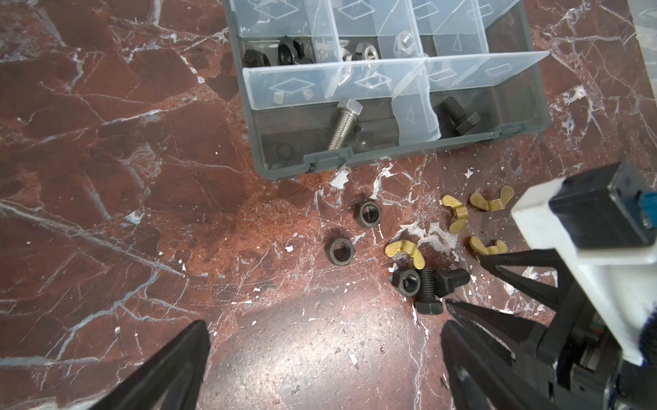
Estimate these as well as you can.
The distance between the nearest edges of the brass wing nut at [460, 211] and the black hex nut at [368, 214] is 8.0 cm.
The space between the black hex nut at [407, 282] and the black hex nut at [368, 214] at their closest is 4.8 cm.
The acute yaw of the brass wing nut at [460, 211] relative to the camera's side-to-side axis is 72 degrees.
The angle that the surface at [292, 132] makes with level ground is 2 degrees.
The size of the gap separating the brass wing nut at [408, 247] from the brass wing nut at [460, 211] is 5.1 cm.
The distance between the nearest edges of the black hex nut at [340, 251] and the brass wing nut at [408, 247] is 3.8 cm.
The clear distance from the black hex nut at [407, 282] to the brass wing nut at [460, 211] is 6.5 cm.
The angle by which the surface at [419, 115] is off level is 89 degrees.
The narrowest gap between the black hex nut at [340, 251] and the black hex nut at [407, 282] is 4.8 cm.
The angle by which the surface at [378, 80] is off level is 90 degrees.
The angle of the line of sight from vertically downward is 16 degrees.
